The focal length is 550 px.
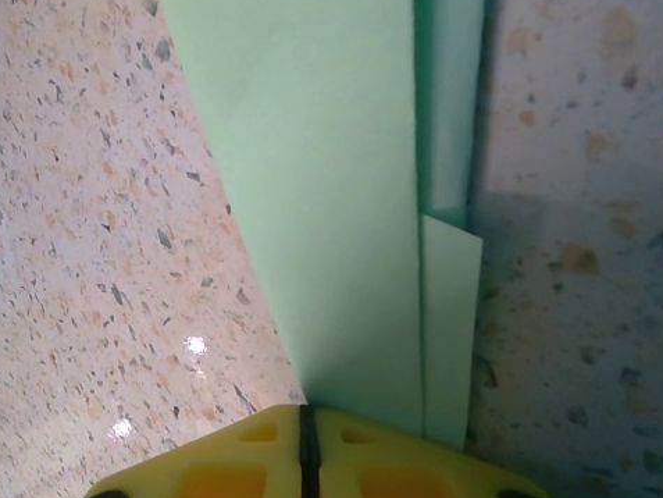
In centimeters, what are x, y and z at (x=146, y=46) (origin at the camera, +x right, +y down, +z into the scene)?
(-3.1, -3.4, 8.9)

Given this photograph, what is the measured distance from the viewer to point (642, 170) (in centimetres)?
5.4

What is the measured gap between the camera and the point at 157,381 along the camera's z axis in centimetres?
12.2

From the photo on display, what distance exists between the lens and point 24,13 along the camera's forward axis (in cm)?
10.8

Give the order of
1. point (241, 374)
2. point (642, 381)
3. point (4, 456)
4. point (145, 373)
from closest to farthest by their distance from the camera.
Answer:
point (642, 381)
point (241, 374)
point (145, 373)
point (4, 456)

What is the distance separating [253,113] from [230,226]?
0.021 m

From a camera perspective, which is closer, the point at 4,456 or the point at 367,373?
the point at 367,373

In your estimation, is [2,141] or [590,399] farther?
[2,141]

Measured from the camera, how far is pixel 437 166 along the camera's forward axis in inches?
2.55

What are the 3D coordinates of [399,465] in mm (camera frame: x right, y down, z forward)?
(9, 28, 71)

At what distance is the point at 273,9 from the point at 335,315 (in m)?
0.044

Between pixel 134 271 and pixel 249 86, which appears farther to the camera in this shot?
pixel 134 271

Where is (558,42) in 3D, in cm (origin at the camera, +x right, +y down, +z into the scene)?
(2.2, -2.0, 5.4)

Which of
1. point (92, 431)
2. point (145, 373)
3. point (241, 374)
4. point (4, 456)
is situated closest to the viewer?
point (241, 374)

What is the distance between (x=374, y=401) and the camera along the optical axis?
83mm

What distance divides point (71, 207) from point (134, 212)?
25 mm

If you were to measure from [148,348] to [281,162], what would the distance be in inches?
2.54

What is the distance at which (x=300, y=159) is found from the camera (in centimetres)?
7.5

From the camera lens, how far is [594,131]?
55 millimetres

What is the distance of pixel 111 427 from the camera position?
0.145 meters

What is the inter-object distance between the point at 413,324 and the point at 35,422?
0.535 ft

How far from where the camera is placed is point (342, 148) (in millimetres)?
71
